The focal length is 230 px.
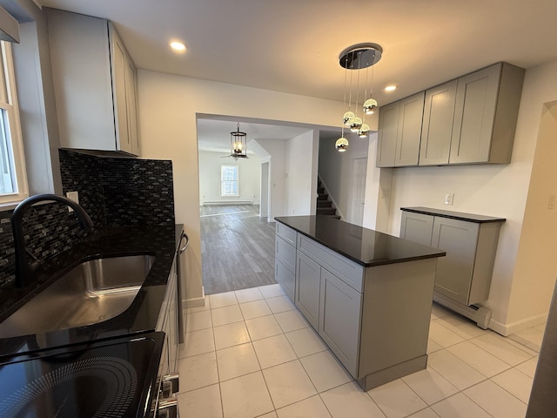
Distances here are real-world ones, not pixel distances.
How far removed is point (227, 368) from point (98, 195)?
1916mm

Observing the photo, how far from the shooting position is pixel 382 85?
2561mm

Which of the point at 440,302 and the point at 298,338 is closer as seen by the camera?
the point at 298,338

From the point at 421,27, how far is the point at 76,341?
2455 millimetres

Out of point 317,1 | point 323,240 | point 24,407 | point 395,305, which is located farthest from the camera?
point 323,240

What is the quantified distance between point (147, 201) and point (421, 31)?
8.94 ft

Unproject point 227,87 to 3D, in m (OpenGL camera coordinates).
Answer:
(-0.56, 1.33, -2.53)

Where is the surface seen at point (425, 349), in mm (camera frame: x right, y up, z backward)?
(1140, -1093, -1798)

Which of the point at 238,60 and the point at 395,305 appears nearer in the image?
the point at 395,305

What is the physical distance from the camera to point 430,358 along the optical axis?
6.32 ft

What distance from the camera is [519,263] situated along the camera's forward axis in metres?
2.19

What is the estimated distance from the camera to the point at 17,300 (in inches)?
37.8

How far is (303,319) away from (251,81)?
8.50 feet

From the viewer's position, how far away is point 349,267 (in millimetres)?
1622

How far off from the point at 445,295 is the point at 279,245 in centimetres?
192

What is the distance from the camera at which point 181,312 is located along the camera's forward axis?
1.94m

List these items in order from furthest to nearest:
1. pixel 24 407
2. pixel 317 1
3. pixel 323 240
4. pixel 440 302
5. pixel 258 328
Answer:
pixel 440 302, pixel 258 328, pixel 323 240, pixel 317 1, pixel 24 407

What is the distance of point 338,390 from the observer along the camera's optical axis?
1629mm

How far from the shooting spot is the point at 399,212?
3.45 meters

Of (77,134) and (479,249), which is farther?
(479,249)

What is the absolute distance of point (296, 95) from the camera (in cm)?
281

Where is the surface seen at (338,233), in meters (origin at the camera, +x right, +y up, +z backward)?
(0.56, -0.23, -2.17)

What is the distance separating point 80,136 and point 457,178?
3608 mm
